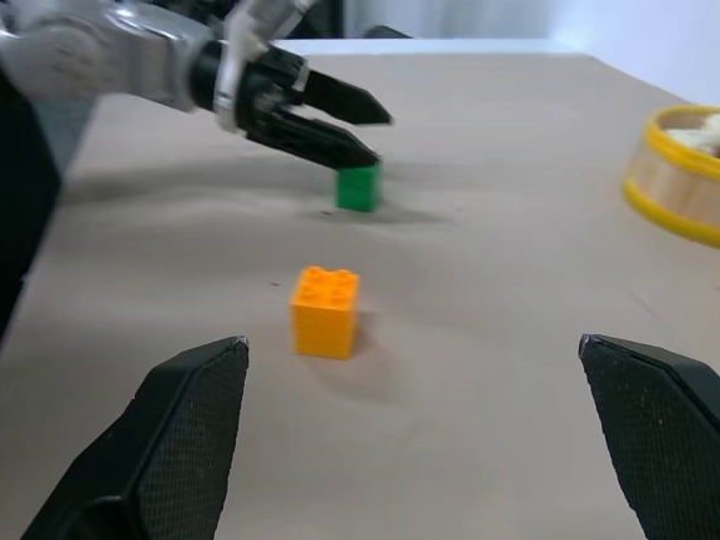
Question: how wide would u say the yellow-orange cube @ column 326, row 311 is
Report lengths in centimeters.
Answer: Just about 3.2cm.

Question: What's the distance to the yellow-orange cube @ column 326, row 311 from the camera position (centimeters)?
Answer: Close to 24.2cm.

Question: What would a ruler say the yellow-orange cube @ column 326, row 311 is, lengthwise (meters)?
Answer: Maybe 0.046m.

